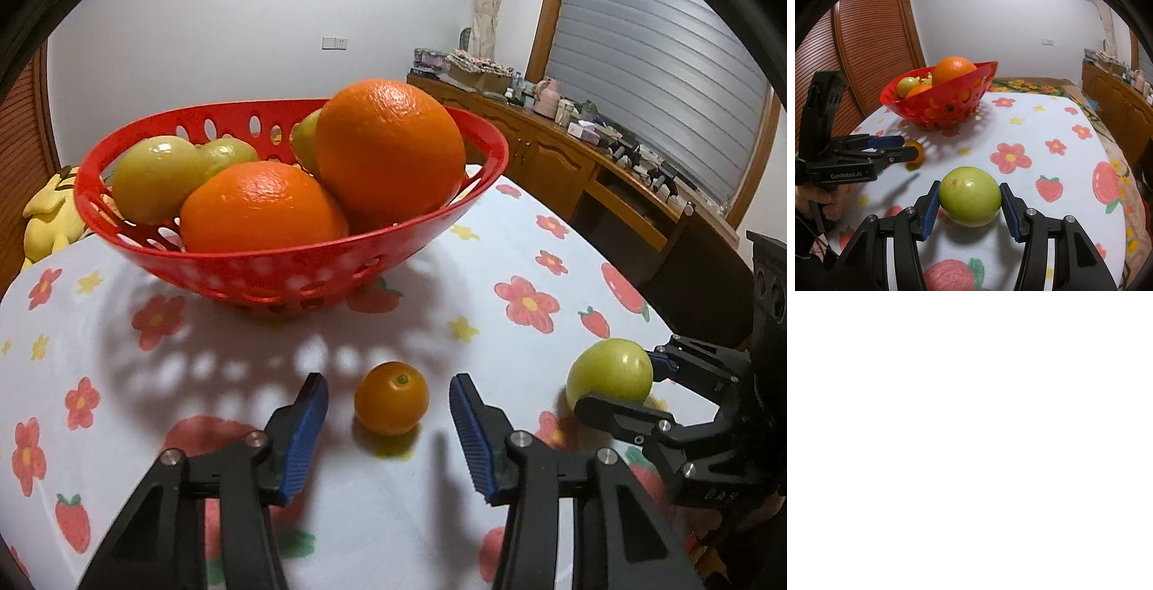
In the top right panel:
**Question:** Pixel <1027, 74> or the green fruit at pixel <969, 197>, which one's closer? Format: JSON
**Answer:** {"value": "green fruit at pixel <969, 197>"}

**Question:** depth check: pixel <935, 184> beyond the red basket at pixel <947, 109>? Format: JSON
**Answer:** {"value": false}

**Question:** Please give distance of the green fruit at pixel <969, 197> from the red basket at pixel <947, 109>. Measure in centimetres. Format: JSON
**Answer:** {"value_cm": 14.5}

**Question:** How far does pixel <920, 48> lie from the point of view of this shot in centimetres? Format: JSON
**Answer:** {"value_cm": 170.7}

